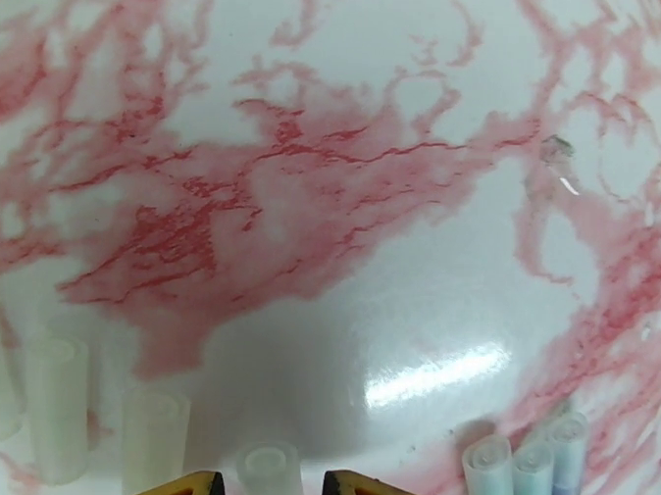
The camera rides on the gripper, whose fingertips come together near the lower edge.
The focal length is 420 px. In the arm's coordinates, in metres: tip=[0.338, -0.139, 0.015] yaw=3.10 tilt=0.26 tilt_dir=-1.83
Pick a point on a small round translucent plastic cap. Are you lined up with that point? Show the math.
Small round translucent plastic cap: at (268, 468)
Going straight down, the gripper lands at: (281, 462)
Offset right in the image ≈ -0.003 m
Offset up in the image ≈ -0.001 m
Image right, in the arm's axes = (cos(yaw), sin(yaw)) = (cos(3.10), sin(3.10)) = (-0.999, 0.042)
Image up, in the arm's axes = (-sin(yaw), cos(yaw)) = (-0.042, -0.999)
Move = offset right × image right + offset up × image up = -0.003 × (-0.999, 0.042) + (-0.001) × (-0.042, -0.999) = (0.003, 0.001) m
Target = tip + move = (0.338, -0.139) + (0.003, 0.001) = (0.341, -0.138) m
Length of the move = √(0.003² + 0.001²) = 0.003 m
Lined up (within 0.02 m)? 0.003 < 0.02, so yes
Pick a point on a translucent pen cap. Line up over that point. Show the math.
Translucent pen cap: at (568, 434)
Going straight down, the gripper lands at: (281, 462)
Offset right in the image ≈ 0.099 m
Offset up in the image ≈ -0.006 m, ignoring height (the point only appears above the landing spot because of the viewpoint)
Image right, in the arm's axes = (cos(yaw), sin(yaw)) = (cos(3.10), sin(3.10)) = (-0.999, 0.042)
Image up, in the arm's axes = (-sin(yaw), cos(yaw)) = (-0.042, -0.999)
Move = offset right × image right + offset up × image up = 0.099 × (-0.999, 0.042) + (-0.006) × (-0.042, -0.999) = (-0.099, 0.010) m
Target = tip + move = (0.338, -0.139) + (-0.099, 0.010) = (0.239, -0.129) m
Length of the move = √((-0.099)² + 0.010²) = 0.100 m
Lined up already (within 0.02 m)? 0.100 ≥ 0.02, so no
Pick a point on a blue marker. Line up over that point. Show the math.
Blue marker: at (533, 459)
Going straight down, the gripper lands at: (281, 462)
Offset right in the image ≈ 0.082 m
Offset up in the image ≈ -0.011 m
Image right, in the arm's axes = (cos(yaw), sin(yaw)) = (cos(3.10), sin(3.10)) = (-0.999, 0.042)
Image up, in the arm's axes = (-sin(yaw), cos(yaw)) = (-0.042, -0.999)
Move = offset right × image right + offset up × image up = 0.082 × (-0.999, 0.042) + (-0.011) × (-0.042, -0.999) = (-0.081, 0.014) m
Target = tip + move = (0.338, -0.139) + (-0.081, 0.014) = (0.257, -0.125) m
Length of the move = √((-0.081)² + 0.014²) = 0.082 m
Lined up already (within 0.02 m)? 0.082 ≥ 0.02, so no
